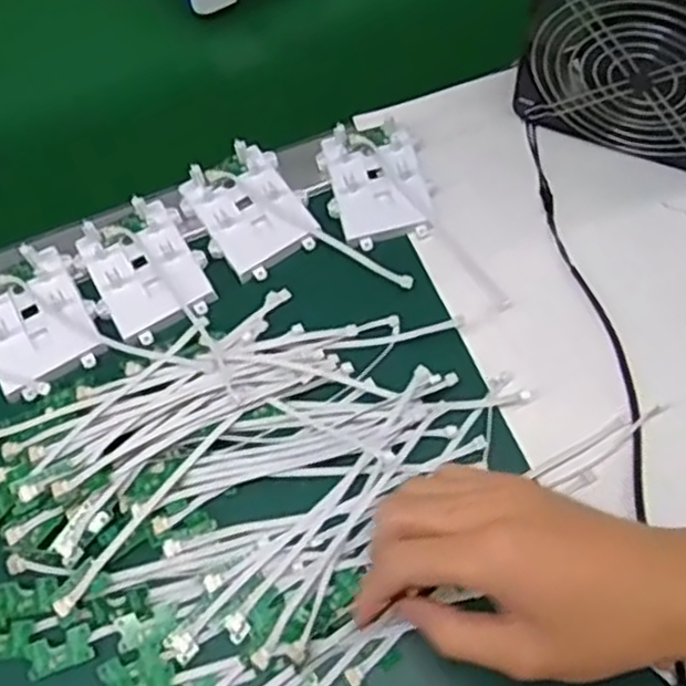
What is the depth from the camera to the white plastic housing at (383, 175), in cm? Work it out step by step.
Edges: (336, 127), (372, 245)
Actual span parallel to the image plane ~ 8.3 cm
Apparent span = sqrt((372 - 336)**2 + (245 - 127)**2) = 123 px
Focal length ~ 800 px
Depth = focal length * actual span / apparent span = 800 * 8.3 / 123 = 54.0 cm
